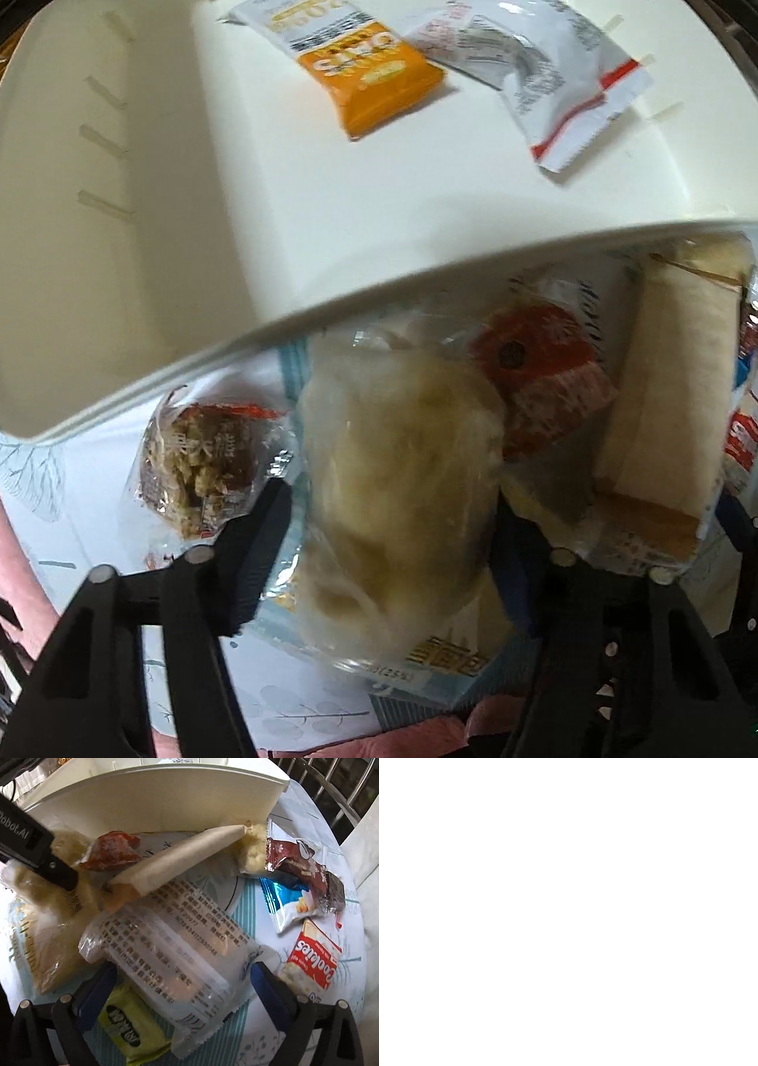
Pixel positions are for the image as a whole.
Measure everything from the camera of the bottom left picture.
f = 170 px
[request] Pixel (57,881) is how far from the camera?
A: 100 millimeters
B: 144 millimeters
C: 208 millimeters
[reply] A
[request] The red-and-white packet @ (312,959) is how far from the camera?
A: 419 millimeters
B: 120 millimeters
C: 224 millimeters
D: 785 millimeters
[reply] B
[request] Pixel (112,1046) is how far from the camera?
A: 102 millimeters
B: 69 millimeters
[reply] A
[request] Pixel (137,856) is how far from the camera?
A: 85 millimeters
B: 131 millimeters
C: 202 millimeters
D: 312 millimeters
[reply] B
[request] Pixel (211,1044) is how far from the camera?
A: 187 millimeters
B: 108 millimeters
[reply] B
